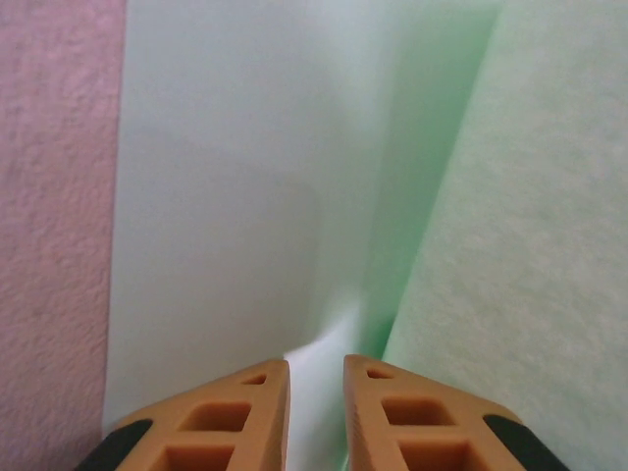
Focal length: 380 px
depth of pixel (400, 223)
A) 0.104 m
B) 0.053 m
A)
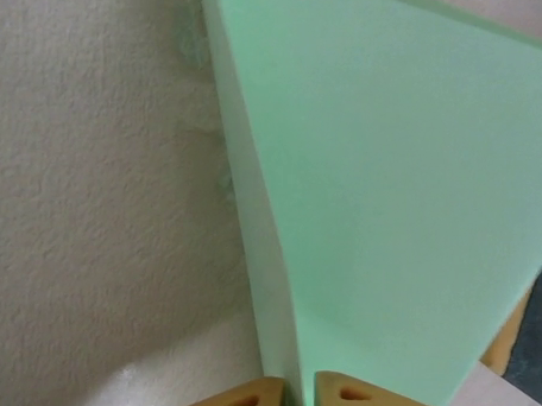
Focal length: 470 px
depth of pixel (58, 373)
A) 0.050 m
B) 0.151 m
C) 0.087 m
C)
